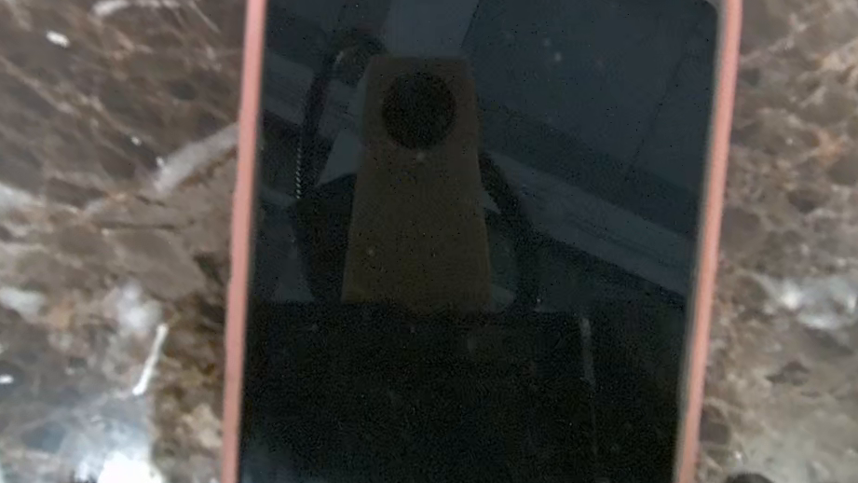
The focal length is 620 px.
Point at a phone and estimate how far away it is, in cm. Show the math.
Position in the image: (494, 47)
Endpoints: (229, 297), (709, 327)
Apparent size = √((709 − 229)² + (327 − 297)²) = 481 px
True size ≈ 7.9 cm
Depth = focal length × true size ÷ apparent size = 620 × 7.9 ÷ 481 = 10.2 cm
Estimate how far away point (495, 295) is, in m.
0.100
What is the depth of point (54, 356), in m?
0.107
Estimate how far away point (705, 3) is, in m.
0.099
